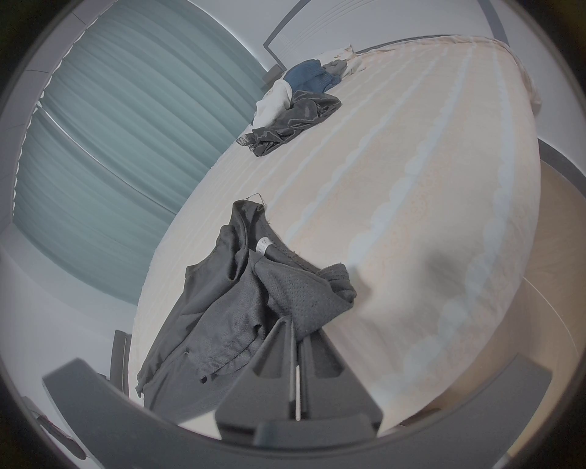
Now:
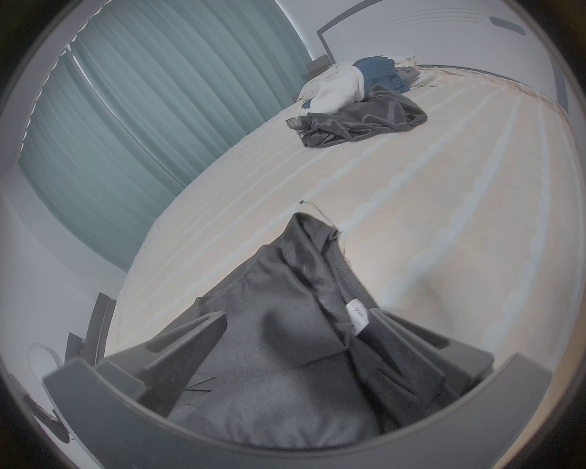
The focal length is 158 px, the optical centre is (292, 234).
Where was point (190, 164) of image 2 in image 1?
[177, 192]
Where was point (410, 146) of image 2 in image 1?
[320, 133]
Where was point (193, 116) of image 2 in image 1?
[170, 148]
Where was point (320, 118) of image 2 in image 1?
[259, 132]
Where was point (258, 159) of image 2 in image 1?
[227, 175]
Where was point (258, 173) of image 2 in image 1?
[227, 187]
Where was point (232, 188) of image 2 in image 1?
[210, 203]
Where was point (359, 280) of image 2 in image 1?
[273, 233]
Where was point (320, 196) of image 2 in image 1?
[259, 190]
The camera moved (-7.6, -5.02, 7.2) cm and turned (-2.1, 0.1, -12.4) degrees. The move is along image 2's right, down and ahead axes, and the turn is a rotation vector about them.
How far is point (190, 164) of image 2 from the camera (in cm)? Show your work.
In image 1: (177, 192)
Lens distortion: too large to triangulate
Estimated depth ≈ 123.2 cm
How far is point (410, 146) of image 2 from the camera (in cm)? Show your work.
In image 1: (320, 133)
Lens distortion: too large to triangulate
Estimated depth ≈ 17.0 cm
